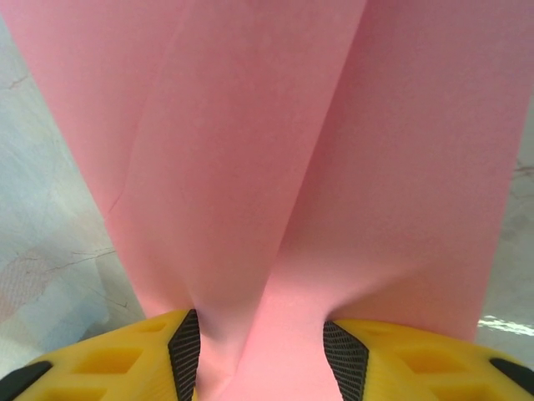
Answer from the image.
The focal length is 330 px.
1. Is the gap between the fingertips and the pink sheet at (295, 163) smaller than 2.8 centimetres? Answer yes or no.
no
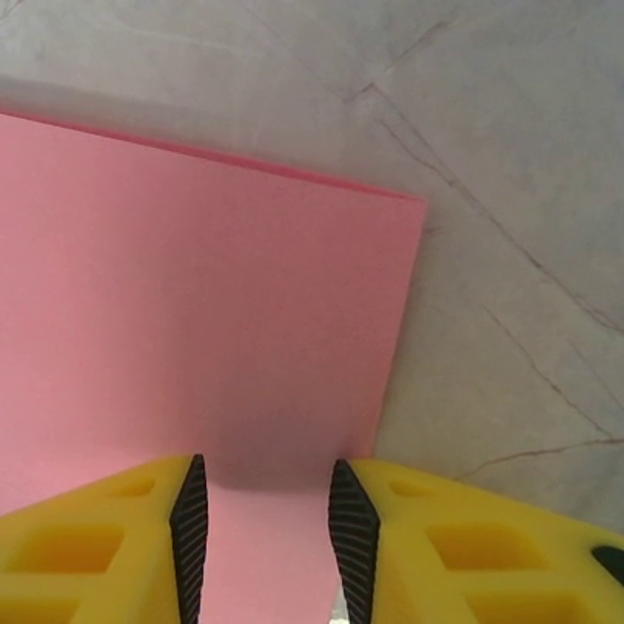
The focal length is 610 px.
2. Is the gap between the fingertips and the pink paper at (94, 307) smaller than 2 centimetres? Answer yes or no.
no
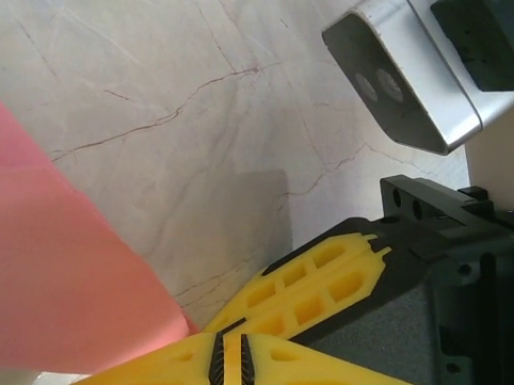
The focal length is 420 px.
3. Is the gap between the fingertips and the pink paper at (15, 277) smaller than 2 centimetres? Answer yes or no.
no
